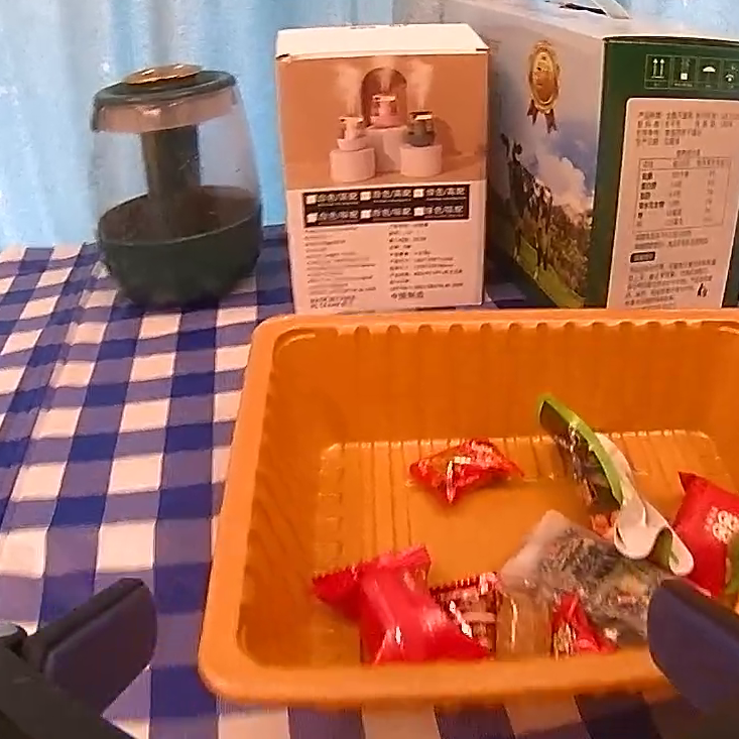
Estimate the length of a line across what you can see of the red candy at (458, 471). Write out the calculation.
True size: about 4.2 cm
Opposite edges: (425, 485), (502, 453)
Apparent size = sqrt((502 - 425)^2 + (485 - 453)^2) = 83 px
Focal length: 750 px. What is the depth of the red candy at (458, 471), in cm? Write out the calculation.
Distance from the camera = focal length * true size / apparent size = 750 * 4.2 / 83 = 38.0 cm
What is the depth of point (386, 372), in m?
0.380
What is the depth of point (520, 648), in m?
0.281
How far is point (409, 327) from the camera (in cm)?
37.2
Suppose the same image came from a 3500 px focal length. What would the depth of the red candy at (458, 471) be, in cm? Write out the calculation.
Distance from the camera = focal length * true size / apparent size = 3500 * 4.2 / 83 = 177.1 cm
